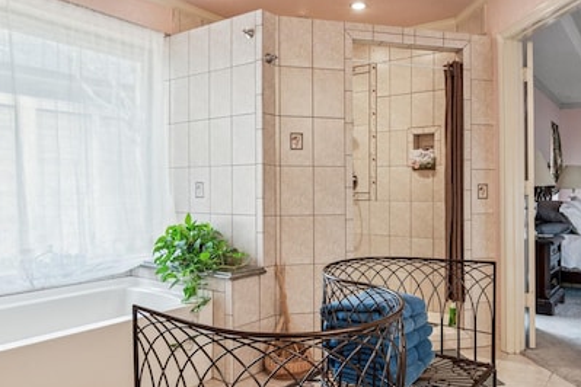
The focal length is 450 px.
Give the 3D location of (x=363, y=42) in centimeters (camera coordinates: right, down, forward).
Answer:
(49, -101, 294)

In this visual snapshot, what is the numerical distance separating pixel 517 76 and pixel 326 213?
158 centimetres

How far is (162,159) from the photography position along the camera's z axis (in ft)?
10.7

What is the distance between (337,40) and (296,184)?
3.16 ft

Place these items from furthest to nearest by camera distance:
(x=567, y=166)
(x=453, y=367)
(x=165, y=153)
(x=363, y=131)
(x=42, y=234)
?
1. (x=567, y=166)
2. (x=363, y=131)
3. (x=165, y=153)
4. (x=42, y=234)
5. (x=453, y=367)

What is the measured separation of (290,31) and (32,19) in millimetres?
1441

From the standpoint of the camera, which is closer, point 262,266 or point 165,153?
point 262,266

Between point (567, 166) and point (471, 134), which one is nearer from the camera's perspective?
point (471, 134)

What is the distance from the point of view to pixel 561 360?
269 cm

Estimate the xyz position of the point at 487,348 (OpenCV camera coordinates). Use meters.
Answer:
(1.36, 1.07, 2.94)

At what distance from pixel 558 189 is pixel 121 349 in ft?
19.1

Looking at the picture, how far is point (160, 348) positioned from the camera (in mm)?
2482

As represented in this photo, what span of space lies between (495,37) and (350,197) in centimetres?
148

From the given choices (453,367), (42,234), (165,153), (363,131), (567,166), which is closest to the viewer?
(453,367)

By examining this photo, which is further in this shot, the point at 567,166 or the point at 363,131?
the point at 567,166

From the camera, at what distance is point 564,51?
415 centimetres

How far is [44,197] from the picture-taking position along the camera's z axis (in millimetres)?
2760

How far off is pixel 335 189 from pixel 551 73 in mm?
3750

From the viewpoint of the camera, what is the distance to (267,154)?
2.77 metres

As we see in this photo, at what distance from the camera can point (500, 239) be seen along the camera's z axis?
2859 millimetres

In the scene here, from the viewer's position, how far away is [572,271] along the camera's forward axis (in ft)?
14.2

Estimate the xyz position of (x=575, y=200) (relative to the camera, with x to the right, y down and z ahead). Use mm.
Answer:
(3403, 78, 4931)

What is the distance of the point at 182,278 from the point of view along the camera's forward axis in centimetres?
273
